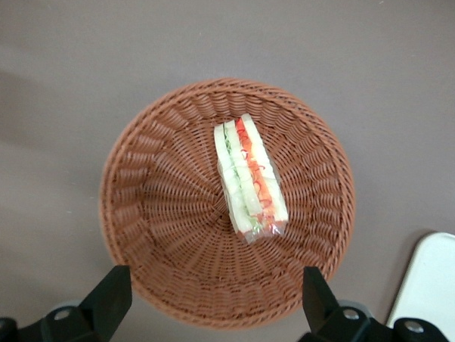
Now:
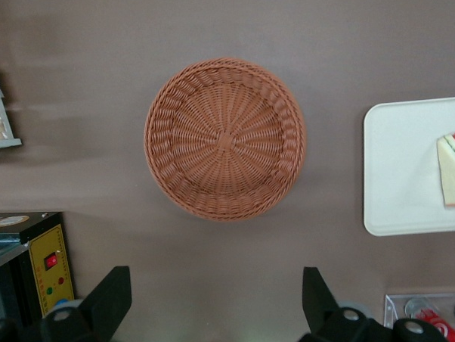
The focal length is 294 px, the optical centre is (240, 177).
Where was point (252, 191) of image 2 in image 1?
[237, 285]
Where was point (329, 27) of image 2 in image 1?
[419, 111]
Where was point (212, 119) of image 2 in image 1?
hidden
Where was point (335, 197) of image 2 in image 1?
hidden
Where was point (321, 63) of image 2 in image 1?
[393, 151]
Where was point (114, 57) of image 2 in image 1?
[118, 20]
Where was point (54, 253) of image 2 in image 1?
out of view
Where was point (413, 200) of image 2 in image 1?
out of view
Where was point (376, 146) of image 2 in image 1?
[419, 284]
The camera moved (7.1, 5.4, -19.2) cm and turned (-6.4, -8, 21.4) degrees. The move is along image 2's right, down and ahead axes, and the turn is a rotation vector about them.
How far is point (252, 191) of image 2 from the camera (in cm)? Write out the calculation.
Match in image 1: (237, 285)
Lens distortion: small
Corrected for the turn = (237, 285) rotated by (6.4, 8, -21.4) degrees = (310, 238)
Parallax in x = 310 - 252 = 58 px
Pixels from centre = 310 - 240 = 70 px
Depth = (focal length * move right - pixels from centre * move ahead) / parallax = (294 * 7.1 - 70 * (-19.2)) / 58 = (2087.4 - (-1344)) / 58 = 3431.4 / 58 = 59.2 cm
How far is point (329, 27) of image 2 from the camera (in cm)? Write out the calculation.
Match in image 1: (419, 111)
Lens distortion: small
Corrected for the turn = (419, 111) rotated by (6.4, 8, -21.4) degrees = (440, -12)
Parallax in x = 440 - 329 = 111 px
Pixels from centre = 440 - 240 = 200 px
Depth = (focal length * move right - pixels from centre * move ahead) / parallax = (294 * 7.1 - 200 * (-19.2)) / 111 = (2087.4 - (-3840)) / 111 = 5927.4 / 111 = 53.4 cm
